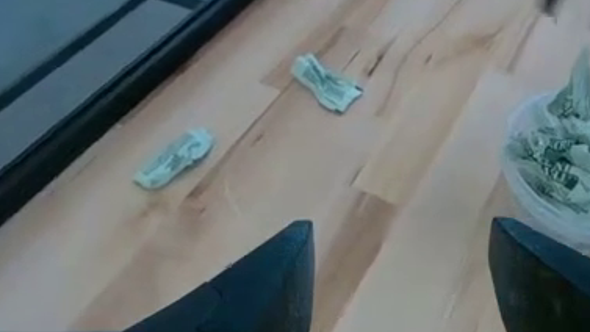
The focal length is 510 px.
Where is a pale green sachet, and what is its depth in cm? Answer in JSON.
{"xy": [188, 149], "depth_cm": 34.6}
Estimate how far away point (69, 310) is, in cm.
28.2
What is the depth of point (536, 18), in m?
0.433
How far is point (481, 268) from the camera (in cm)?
28.5
